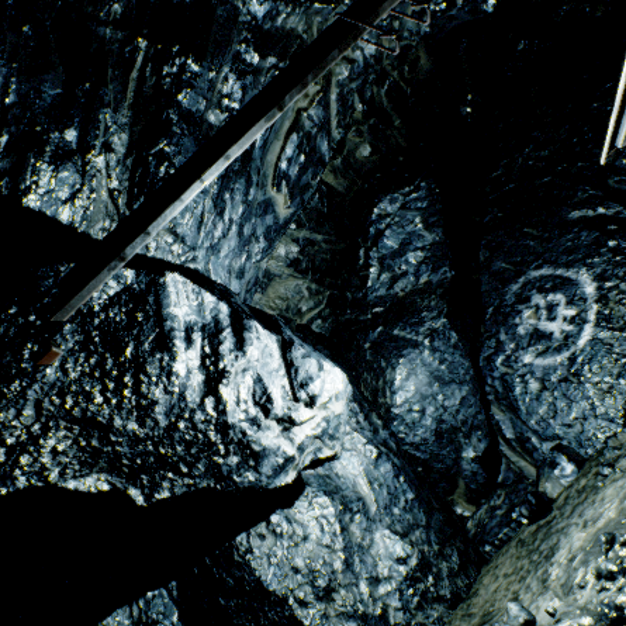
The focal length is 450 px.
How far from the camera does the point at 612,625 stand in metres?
4.03

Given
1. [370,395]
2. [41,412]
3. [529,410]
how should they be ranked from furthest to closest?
1. [370,395]
2. [529,410]
3. [41,412]

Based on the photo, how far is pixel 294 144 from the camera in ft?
21.3

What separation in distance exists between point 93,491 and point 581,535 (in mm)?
5546

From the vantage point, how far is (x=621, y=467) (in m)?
6.15

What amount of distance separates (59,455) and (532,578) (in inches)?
228

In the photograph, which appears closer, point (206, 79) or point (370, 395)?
point (206, 79)

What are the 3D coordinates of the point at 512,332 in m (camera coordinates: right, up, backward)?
(3.78, -0.39, -9.10)

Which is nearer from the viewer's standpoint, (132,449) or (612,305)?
(132,449)

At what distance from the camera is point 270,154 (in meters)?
6.36

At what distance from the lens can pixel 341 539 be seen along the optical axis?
7001 millimetres

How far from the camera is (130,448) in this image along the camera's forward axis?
3.43 meters

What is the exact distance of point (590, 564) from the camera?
500 cm

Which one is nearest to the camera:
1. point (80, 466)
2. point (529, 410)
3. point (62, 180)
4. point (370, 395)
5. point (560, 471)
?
point (80, 466)

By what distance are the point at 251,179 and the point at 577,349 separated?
6.19m

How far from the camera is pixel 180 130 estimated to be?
4.56 metres

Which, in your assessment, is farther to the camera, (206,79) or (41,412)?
(206,79)

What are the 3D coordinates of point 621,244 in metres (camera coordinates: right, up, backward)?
(4.99, 1.12, -7.98)

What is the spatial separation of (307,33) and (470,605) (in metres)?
8.17

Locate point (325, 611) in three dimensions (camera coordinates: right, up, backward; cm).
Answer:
(15, -420, -631)

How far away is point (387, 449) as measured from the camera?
27.6 feet

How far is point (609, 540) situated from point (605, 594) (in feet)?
2.12

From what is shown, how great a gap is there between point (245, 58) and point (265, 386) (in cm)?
363
